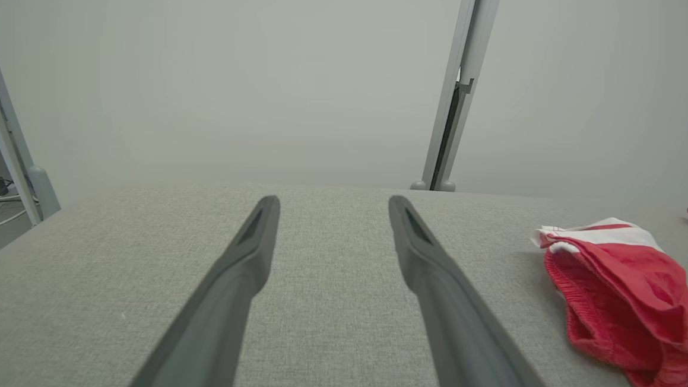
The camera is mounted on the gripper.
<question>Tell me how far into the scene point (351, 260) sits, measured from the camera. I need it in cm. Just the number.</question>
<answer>28.6</answer>
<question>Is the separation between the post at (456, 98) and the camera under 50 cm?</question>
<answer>no</answer>
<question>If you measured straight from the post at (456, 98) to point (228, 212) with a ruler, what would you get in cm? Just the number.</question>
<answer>59.3</answer>
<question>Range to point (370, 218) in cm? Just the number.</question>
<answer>36.0</answer>
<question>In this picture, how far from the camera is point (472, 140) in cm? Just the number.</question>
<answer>73.3</answer>
